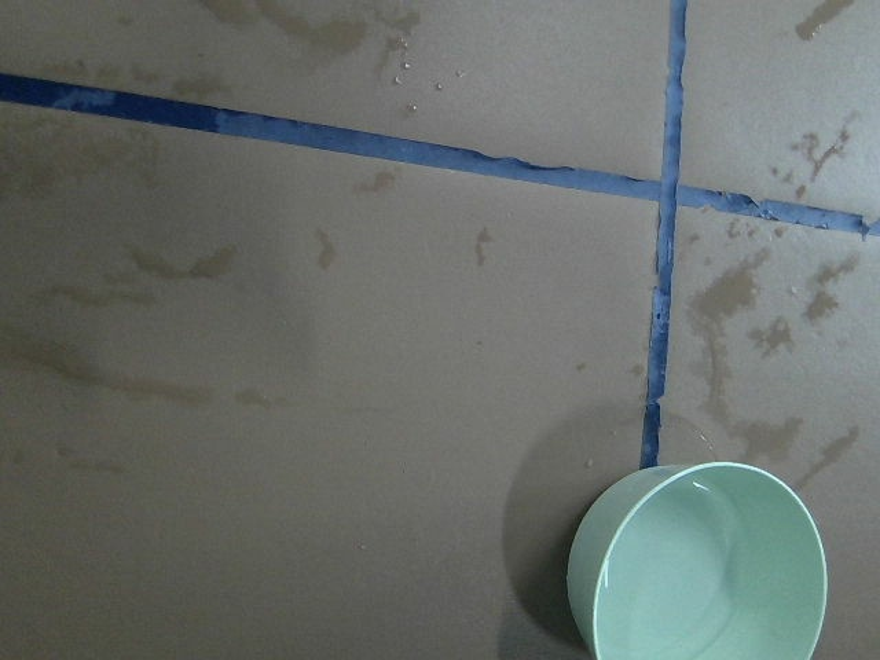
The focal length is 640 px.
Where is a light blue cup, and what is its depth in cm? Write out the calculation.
Position in the image: (697, 560)
Edge pixels: (569, 561), (824, 561)
Size in the image = 824 - 569 = 255 px
Actual size ~ 11.6 cm
Distance from the camera = focal length * actual size / size in the image = 640 * 11.6 / 255 = 29.1 cm
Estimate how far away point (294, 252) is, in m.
0.26
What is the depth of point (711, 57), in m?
0.32
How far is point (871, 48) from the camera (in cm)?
35.1
